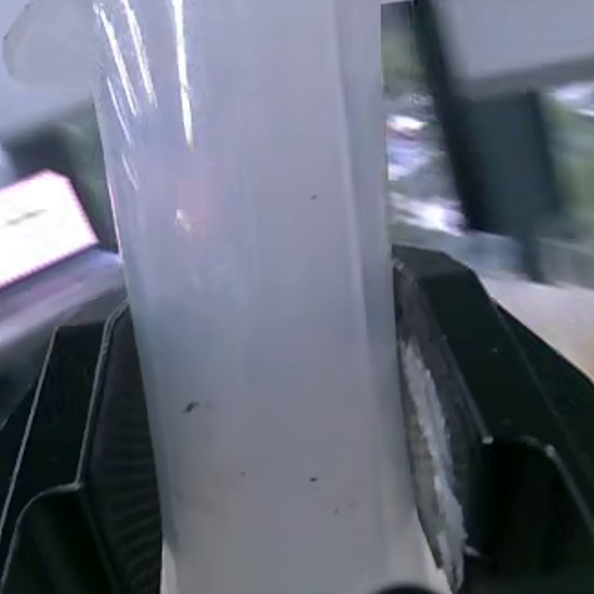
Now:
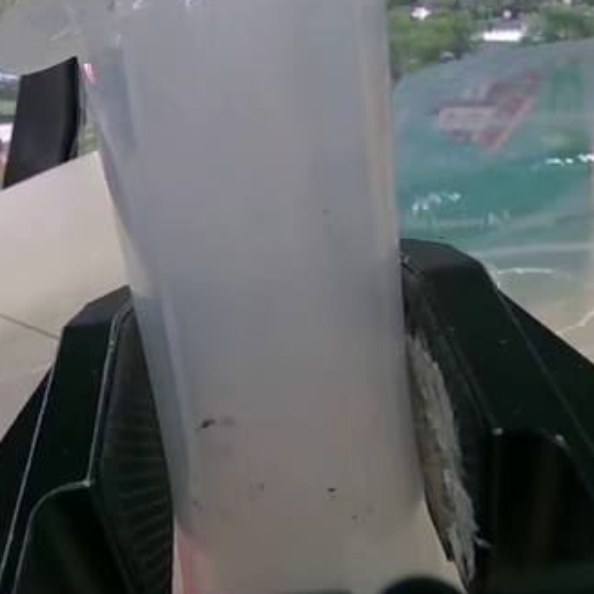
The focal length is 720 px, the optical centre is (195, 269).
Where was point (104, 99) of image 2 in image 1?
moved
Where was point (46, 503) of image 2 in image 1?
on the gripper
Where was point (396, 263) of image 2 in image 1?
on the gripper
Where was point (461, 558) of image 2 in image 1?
on the gripper
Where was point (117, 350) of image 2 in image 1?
on the gripper
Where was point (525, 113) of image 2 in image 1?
out of view
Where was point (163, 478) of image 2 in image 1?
on the gripper
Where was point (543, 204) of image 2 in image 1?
out of view
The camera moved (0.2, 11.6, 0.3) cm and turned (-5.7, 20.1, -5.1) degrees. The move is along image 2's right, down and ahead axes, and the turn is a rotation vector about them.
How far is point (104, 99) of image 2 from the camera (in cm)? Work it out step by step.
In image 1: it moved, so can't triangulate
Estimated depth ≈ 7.8 cm
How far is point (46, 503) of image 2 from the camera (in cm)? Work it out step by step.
In image 1: it moves with the camera, so can't triangulate
Estimated depth ≈ 6.2 cm
